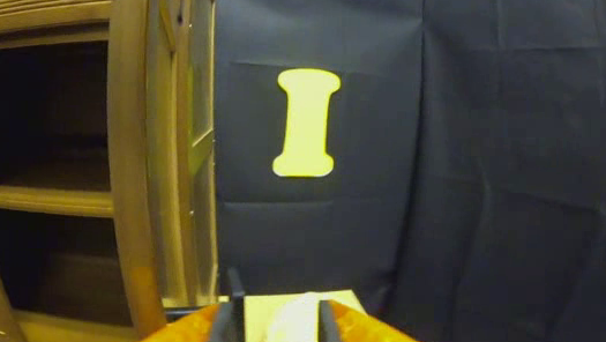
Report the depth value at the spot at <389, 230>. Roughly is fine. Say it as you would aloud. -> one hundred sixteen centimetres
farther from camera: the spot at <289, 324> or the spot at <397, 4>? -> the spot at <397, 4>
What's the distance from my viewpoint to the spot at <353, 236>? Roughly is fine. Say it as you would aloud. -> one hundred thirteen centimetres
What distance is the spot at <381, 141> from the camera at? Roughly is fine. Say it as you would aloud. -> one hundred eight centimetres
